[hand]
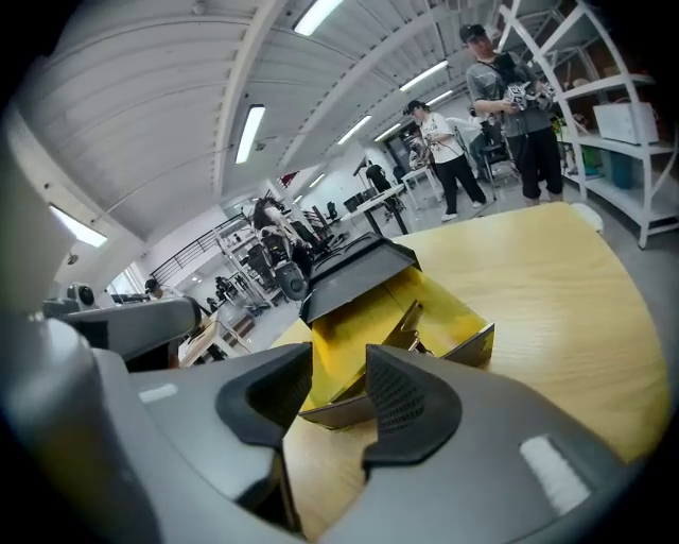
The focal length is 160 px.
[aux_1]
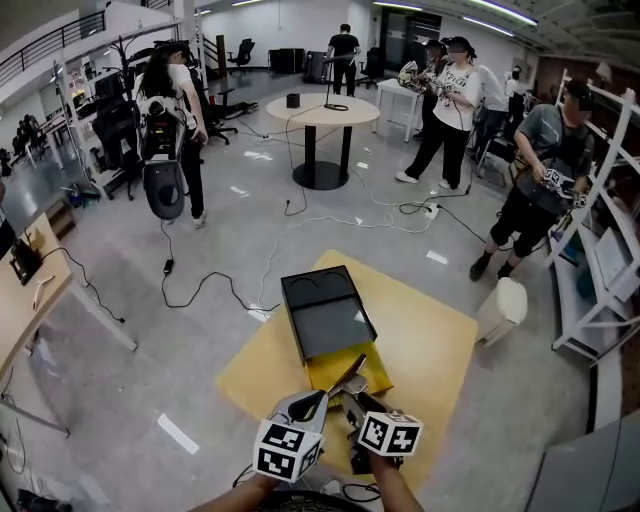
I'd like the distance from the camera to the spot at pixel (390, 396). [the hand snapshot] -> 79 mm.
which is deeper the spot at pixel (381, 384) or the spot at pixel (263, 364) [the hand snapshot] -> The spot at pixel (381, 384).
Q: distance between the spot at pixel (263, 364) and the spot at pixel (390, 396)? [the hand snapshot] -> 75 mm.
